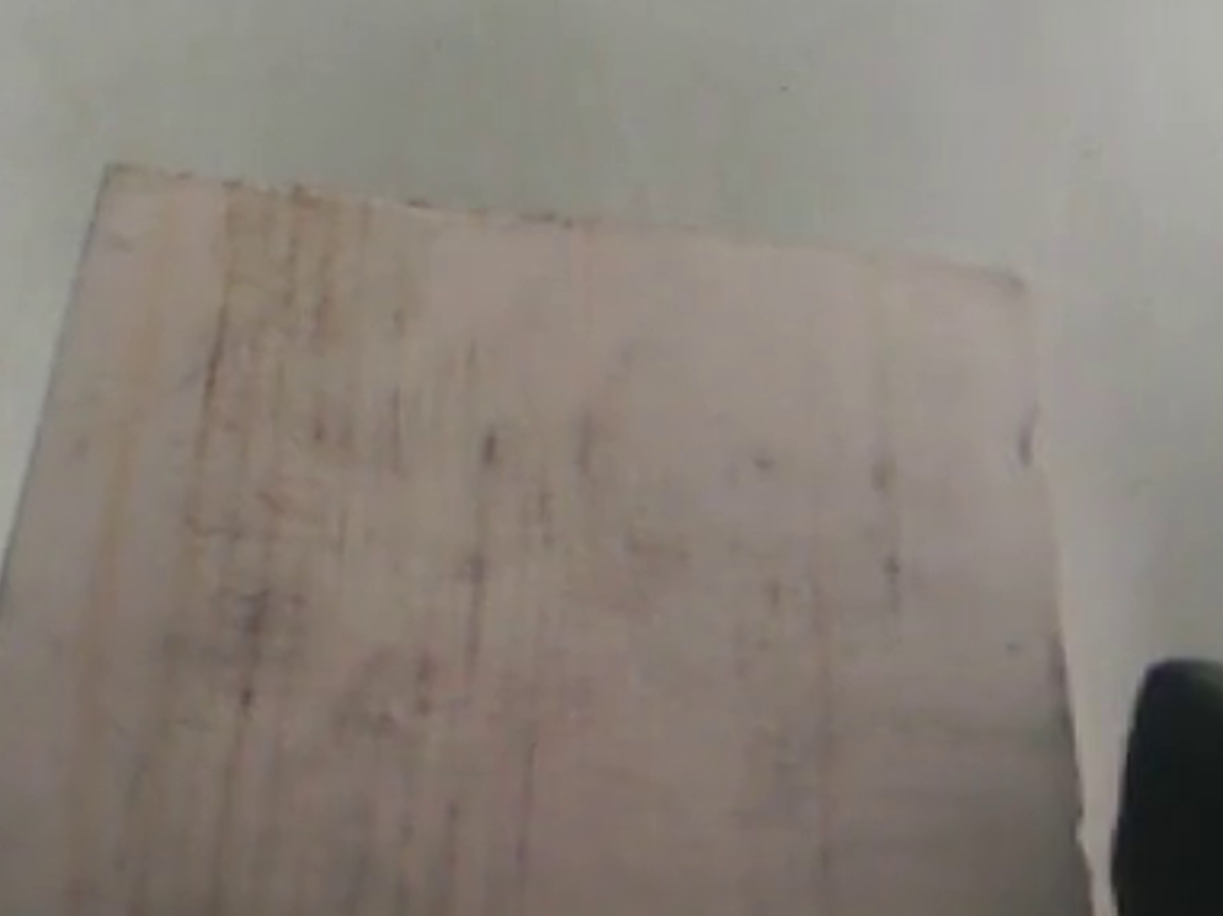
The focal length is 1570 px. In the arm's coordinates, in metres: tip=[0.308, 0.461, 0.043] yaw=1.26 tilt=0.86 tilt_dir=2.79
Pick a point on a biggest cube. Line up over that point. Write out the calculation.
Biggest cube: at (549, 494)
Spot straight below the gripper: (528, 768)
Error right in the picture: about 0.001 m
Error up in the picture: about 0.019 m
Picture right, in the arm's axes = (cos(yaw), sin(yaw)) = (cos(1.26), sin(1.26)) = (0.306, 0.952)
Picture up, in the arm's axes = (-sin(yaw), cos(yaw)) = (-0.952, 0.306)
Move = error right * picture right + error up * picture up = 0.001 * (0.306, 0.952) + 0.019 * (-0.952, 0.306) = (-0.018, 0.007) m
Target = tip + move = (0.308, 0.461) + (-0.018, 0.007) = (0.290, 0.468) m
Length of the move = sqrt((-0.018)^2 + 0.007^2) = 0.019 m
Lined up before the move (within 0.02 m)? 0.019 < 0.02, so yes
